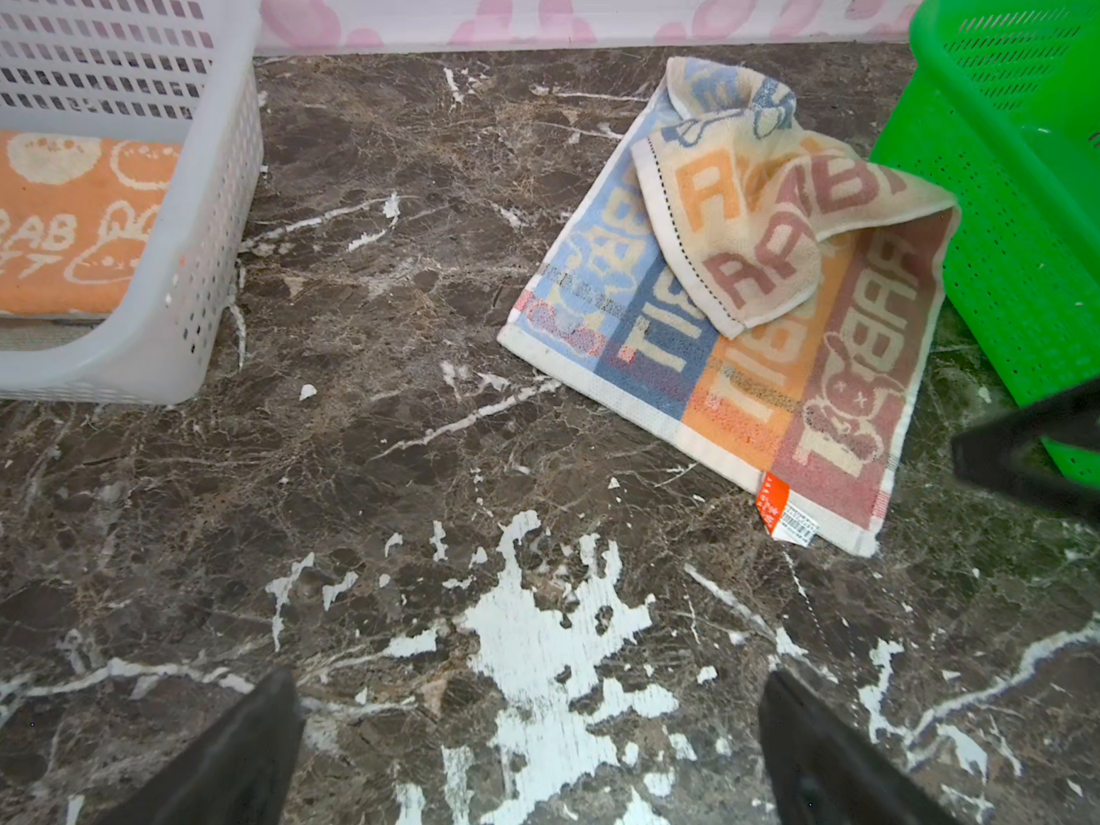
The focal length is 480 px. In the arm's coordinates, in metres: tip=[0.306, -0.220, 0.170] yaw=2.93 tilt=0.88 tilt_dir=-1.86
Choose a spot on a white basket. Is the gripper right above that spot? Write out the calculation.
White basket: pixel (123, 69)
Where the gripper would land: (490, 671)
Gap right in the picture ≈ -0.243 m
Gap up in the picture ≈ 0.332 m
Picture right, in the arm's axes = (cos(yaw), sin(yaw)) = (cos(2.93), sin(2.93)) = (-0.978, 0.210)
Picture up, in the arm's axes = (-sin(yaw), cos(yaw)) = (-0.210, -0.978)
Move = gap right × picture right + gap up × picture up = -0.243 × (-0.978, 0.210) + 0.332 × (-0.210, -0.978) = (0.168, -0.376) m
Target = tip + move = (0.306, -0.220) + (0.168, -0.376) = (0.474, -0.596) m
Length of the move = √(0.168² + (-0.376)²) = 0.412 m
Lined up (within 0.02 m)? 0.412 ≥ 0.02, so no
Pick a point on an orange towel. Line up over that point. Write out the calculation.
Orange towel: pixel (5, 223)
Where the gripper would land: (490, 671)
Gap right in the picture ≈ -0.280 m
Gap up in the picture ≈ 0.220 m
Picture right, in the arm's axes = (cos(yaw), sin(yaw)) = (cos(2.93), sin(2.93)) = (-0.978, 0.210)
Picture up, in the arm's axes = (-sin(yaw), cos(yaw)) = (-0.210, -0.978)
Move = gap right × picture right + gap up × picture up = -0.280 × (-0.978, 0.210) + 0.220 × (-0.210, -0.978) = (0.228, -0.274) m
Target = tip + move = (0.306, -0.220) + (0.228, -0.274) = (0.534, -0.494) m
Length of the move = √(0.228² + (-0.274)²) = 0.356 m
Lined up before the move (within 0.02 m)? 0.356 ≥ 0.02, so no
